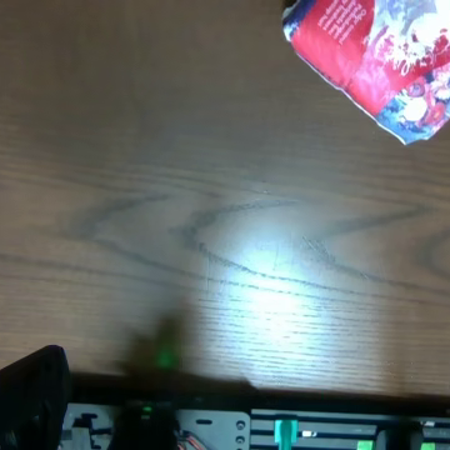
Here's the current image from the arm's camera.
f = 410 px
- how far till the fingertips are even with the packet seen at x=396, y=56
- 7.8 inches more.
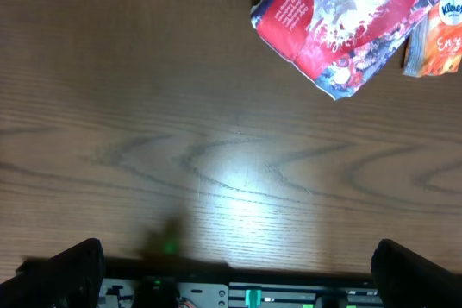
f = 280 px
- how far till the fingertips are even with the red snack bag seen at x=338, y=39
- 7.8 inches more.
